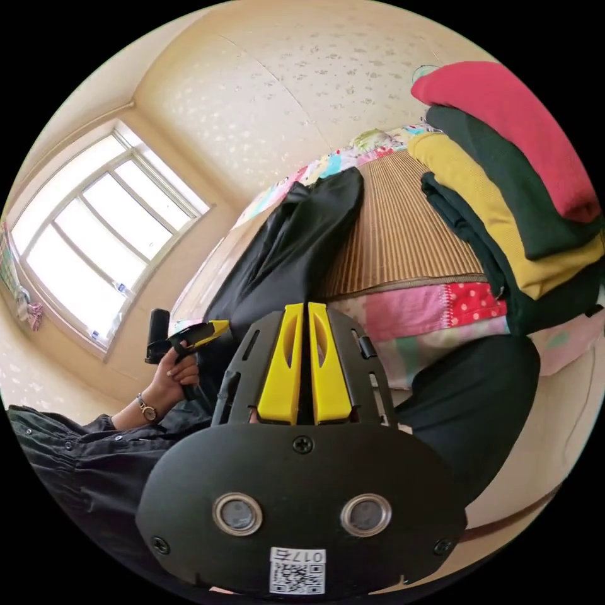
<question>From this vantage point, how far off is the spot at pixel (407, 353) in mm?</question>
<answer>250</answer>
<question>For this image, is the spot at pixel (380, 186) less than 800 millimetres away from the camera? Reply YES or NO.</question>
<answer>YES</answer>
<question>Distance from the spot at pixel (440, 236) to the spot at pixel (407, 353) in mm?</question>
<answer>221</answer>
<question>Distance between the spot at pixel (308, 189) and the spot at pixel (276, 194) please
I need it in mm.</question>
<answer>665</answer>
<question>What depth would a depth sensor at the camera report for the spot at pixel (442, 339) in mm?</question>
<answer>207</answer>
